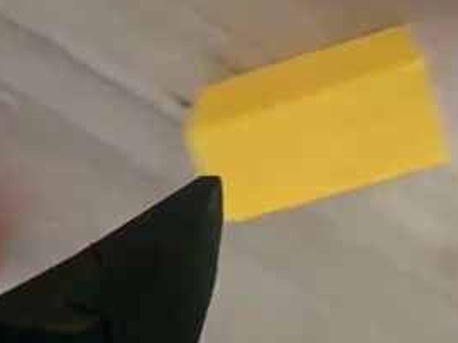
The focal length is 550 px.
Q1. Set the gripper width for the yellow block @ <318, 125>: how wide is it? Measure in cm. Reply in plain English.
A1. Width-wise, the yellow block @ <318, 125> comes in at 4 cm.

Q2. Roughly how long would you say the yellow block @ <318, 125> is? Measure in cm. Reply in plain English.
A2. From one end to the other, the yellow block @ <318, 125> is roughly 6 cm.

